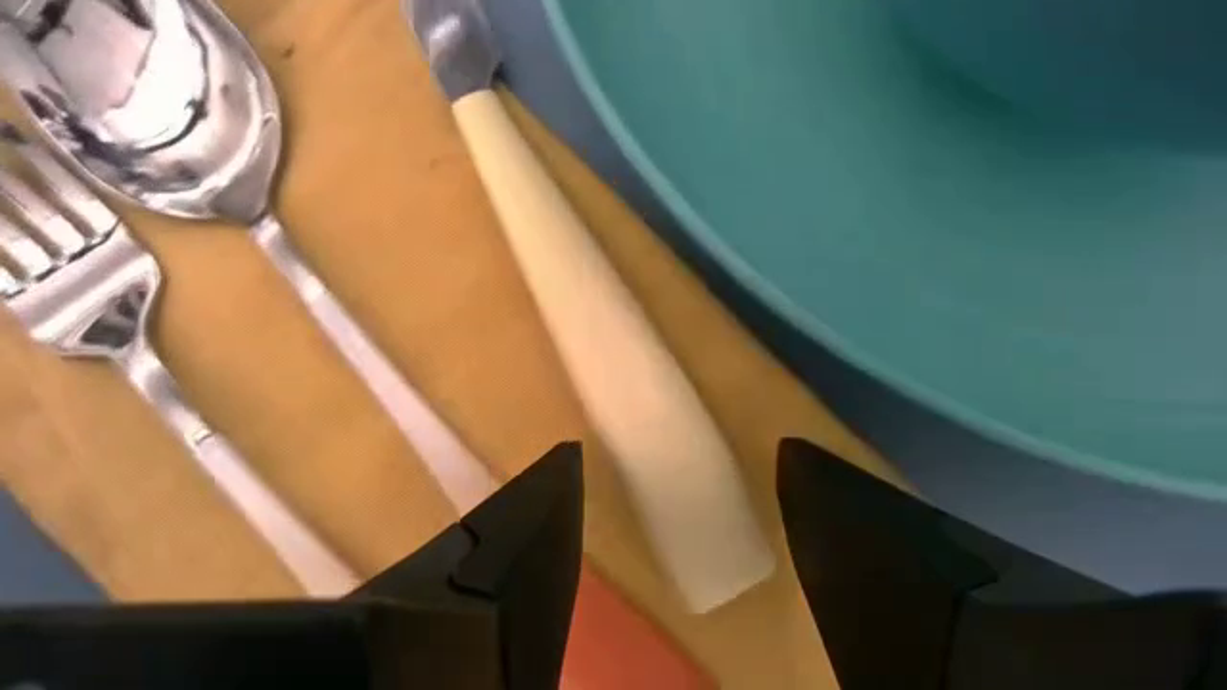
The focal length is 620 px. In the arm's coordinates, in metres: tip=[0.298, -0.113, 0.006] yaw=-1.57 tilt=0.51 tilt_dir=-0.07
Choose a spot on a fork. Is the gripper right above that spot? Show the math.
Fork: pixel (87, 309)
Where the gripper would land: (675, 460)
Gap right in the image ≈ -0.110 m
Gap up in the image ≈ 0.028 m
Image right, in the arm's axes = (cos(yaw), sin(yaw)) = (cos(-1.57), sin(-1.57)) = (0.001, -1.000)
Image up, in the arm's axes = (-sin(yaw), cos(yaw)) = (1.000, 0.001)
Move = gap right × image right + gap up × image up = -0.110 × (0.001, -1.000) + 0.028 × (1.000, 0.001) = (0.028, 0.110) m
New position = tip + move = (0.298, -0.113) + (0.028, 0.110) = (0.326, -0.003) m
Distance to move = √(0.028² + 0.110²) = 0.114 m
Lined up (within 0.02 m)? 0.114 ≥ 0.02, so no
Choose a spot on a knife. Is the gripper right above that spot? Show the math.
Knife: pixel (604, 432)
Where the gripper would land: (675, 460)
Gap right in the image ≈ -0.013 m
Gap up in the image ≈ 0.005 m
Image right, in the arm's axes = (cos(yaw), sin(yaw)) = (cos(-1.57), sin(-1.57)) = (0.001, -1.000)
Image up, in the arm's axes = (-sin(yaw), cos(yaw)) = (1.000, 0.001)
Move = gap right × image right + gap up × image up = -0.013 × (0.001, -1.000) + 0.005 × (1.000, 0.001) = (0.005, 0.013) m
New position = tip + move = (0.298, -0.113) + (0.005, 0.013) = (0.303, -0.100) m
Distance to move = √(0.005² + 0.013²) = 0.014 m
Lined up (within 0.02 m)? 0.014 < 0.02, so yes
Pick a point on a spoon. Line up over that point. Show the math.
Spoon: pixel (156, 115)
Where the gripper would land: (675, 460)
Gap right in the image ≈ -0.099 m
Gap up in the image ≈ 0.065 m
Image right, in the arm's axes = (cos(yaw), sin(yaw)) = (cos(-1.57), sin(-1.57)) = (0.001, -1.000)
Image up, in the arm's axes = (-sin(yaw), cos(yaw)) = (1.000, 0.001)
Move = gap right × image right + gap up × image up = -0.099 × (0.001, -1.000) + 0.065 × (1.000, 0.001) = (0.065, 0.099) m
New position = tip + move = (0.298, -0.113) + (0.065, 0.099) = (0.363, -0.014) m
Distance to move = √(0.065² + 0.099²) = 0.118 m
Lined up to begin with (within 0.02 m)? 0.118 ≥ 0.02, so no
